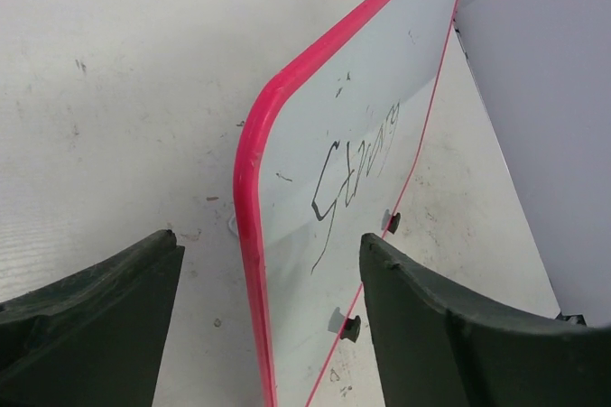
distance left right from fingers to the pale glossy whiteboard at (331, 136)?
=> 2.5 centimeters right
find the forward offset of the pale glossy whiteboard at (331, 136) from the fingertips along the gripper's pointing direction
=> 3.4 centimeters
